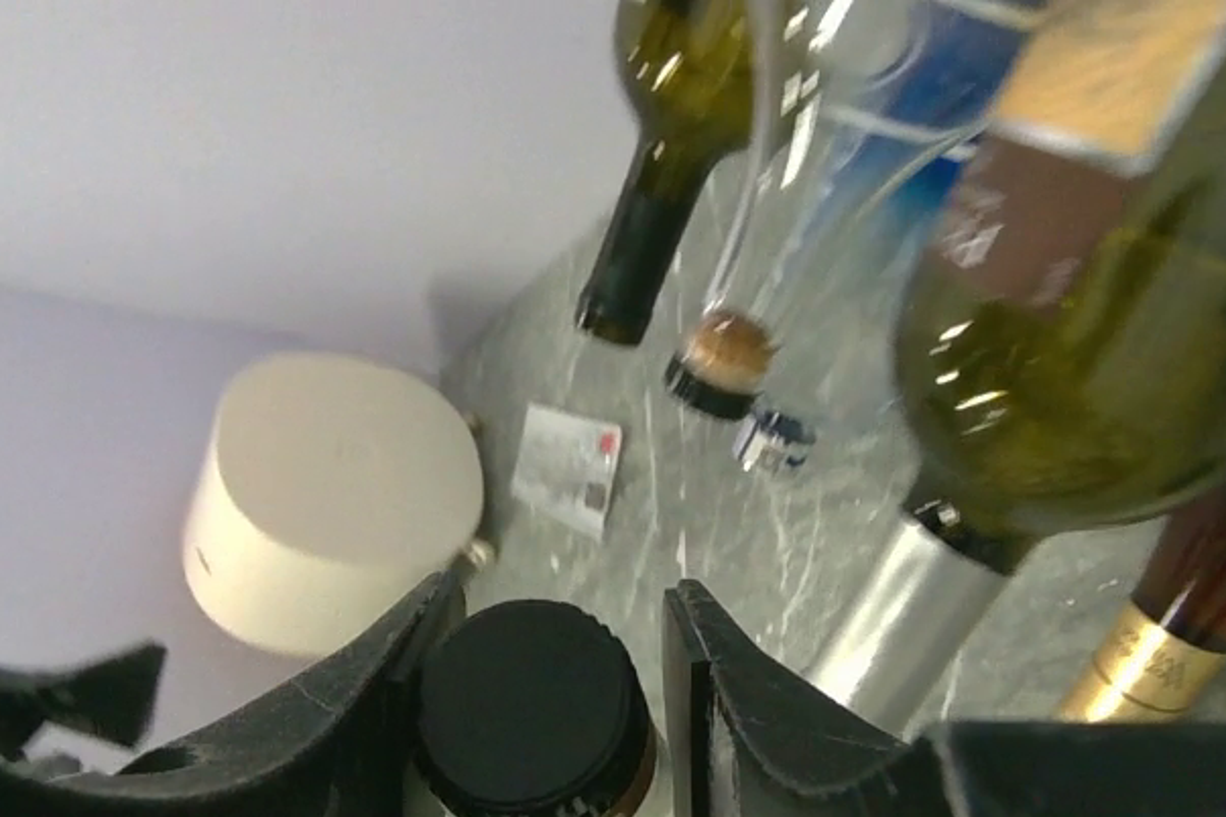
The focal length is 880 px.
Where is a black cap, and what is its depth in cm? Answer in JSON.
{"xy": [533, 720], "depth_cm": 11.3}
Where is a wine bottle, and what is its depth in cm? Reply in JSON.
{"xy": [1192, 204], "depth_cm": 13.6}
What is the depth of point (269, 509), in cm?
69.6
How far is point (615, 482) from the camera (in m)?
0.63
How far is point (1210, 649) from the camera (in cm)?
24.7
